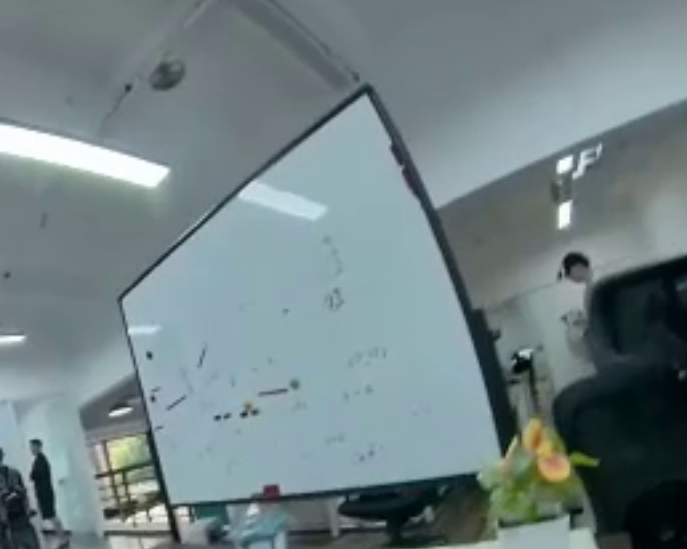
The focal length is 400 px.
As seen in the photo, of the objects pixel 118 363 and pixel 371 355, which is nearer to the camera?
pixel 371 355

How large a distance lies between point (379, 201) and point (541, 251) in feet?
16.355

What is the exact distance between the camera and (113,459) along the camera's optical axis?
4.437 meters

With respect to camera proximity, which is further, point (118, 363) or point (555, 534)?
point (118, 363)

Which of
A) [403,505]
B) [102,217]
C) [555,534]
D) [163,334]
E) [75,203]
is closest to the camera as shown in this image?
[555,534]

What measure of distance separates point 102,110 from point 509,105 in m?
2.807

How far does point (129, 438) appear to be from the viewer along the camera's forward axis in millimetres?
4682

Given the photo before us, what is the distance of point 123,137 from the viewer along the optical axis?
3.117m

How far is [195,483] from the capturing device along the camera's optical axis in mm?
1167

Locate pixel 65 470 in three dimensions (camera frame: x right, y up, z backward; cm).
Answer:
(-371.3, -251.0, -410.4)

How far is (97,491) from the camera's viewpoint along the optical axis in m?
4.083

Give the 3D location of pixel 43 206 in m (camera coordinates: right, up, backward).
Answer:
(-2.719, 0.858, -3.285)

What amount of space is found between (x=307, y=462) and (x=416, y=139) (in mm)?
2672

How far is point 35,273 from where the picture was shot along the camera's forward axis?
409.9 cm

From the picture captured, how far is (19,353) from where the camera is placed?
4518mm

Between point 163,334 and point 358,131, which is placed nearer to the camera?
point 358,131

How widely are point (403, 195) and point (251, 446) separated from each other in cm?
76.6

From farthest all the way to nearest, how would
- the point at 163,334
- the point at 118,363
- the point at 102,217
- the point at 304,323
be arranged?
the point at 118,363 > the point at 102,217 > the point at 163,334 > the point at 304,323

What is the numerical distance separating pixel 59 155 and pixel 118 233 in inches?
98.95

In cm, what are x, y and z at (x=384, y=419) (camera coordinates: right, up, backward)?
(10.5, -31.6, -90.1)

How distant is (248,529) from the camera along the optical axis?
399mm

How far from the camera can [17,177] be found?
9.266 feet

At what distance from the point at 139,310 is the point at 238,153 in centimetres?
277.7
